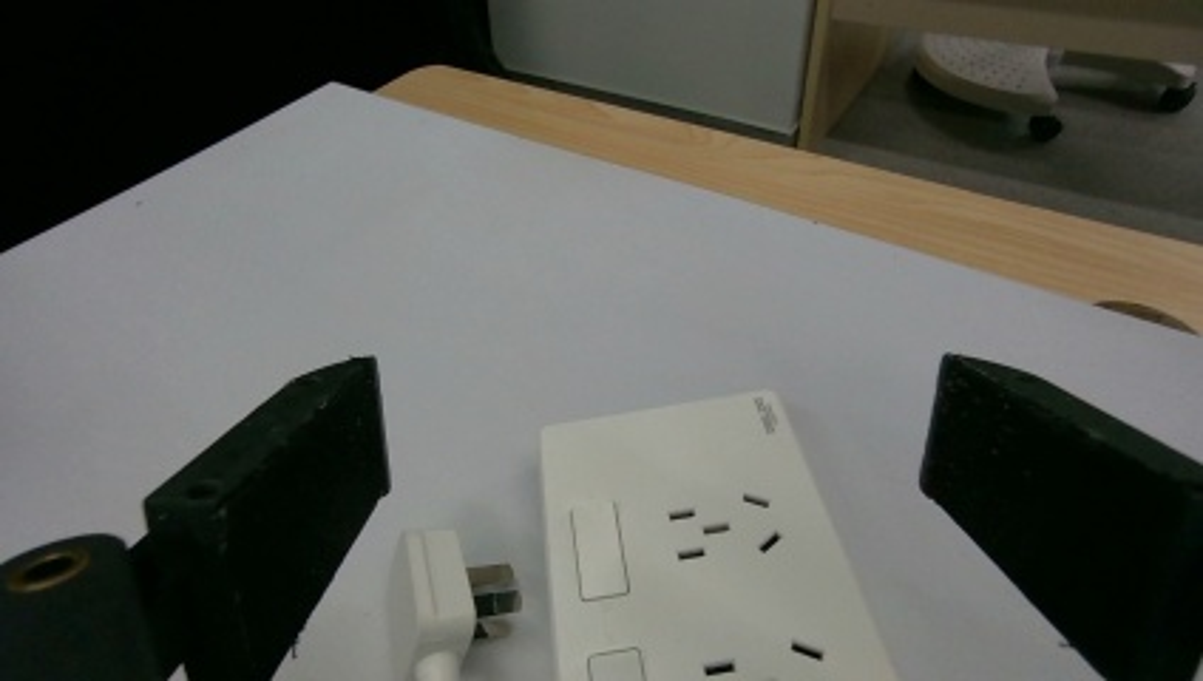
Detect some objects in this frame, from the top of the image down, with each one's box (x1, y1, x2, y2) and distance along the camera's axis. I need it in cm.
- white wall socket: [542, 392, 897, 681], 18.1 cm
- white power plug: [392, 531, 522, 681], 16.7 cm

